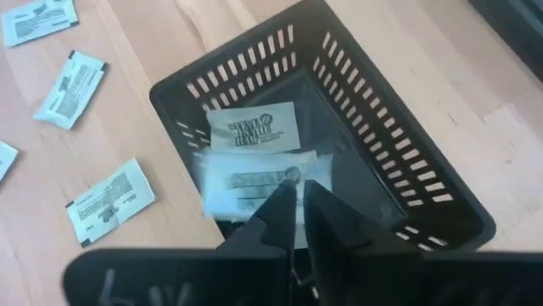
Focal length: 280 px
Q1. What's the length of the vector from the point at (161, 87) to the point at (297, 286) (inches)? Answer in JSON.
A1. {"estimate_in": 5.6}

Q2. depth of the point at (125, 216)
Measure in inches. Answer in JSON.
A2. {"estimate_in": 7.5}

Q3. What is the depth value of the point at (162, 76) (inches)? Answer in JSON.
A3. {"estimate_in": 8.4}

